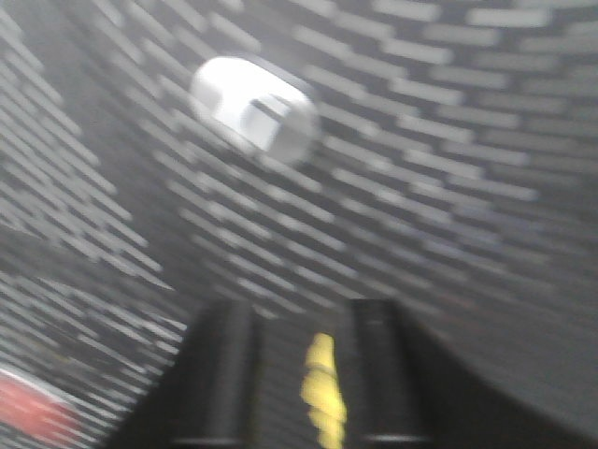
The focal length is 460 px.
### Distance from the spot at pixel (35, 306) to the knob at (254, 111)? No need to be exact.
21 centimetres

### How far from the camera would you say the knob at (254, 111) is? No need to be exact.
17 centimetres

### Depth reading at the spot at pixel (226, 184)? No need to be exact.
21 centimetres

### What's nearer the camera in this picture, the spot at pixel (478, 410) or the spot at pixel (346, 140)?
the spot at pixel (478, 410)

### Give me the depth of the spot at pixel (35, 306). No need to be exact.
29 centimetres

### i need the depth for the spot at pixel (385, 280)
No need to be exact.
22 centimetres

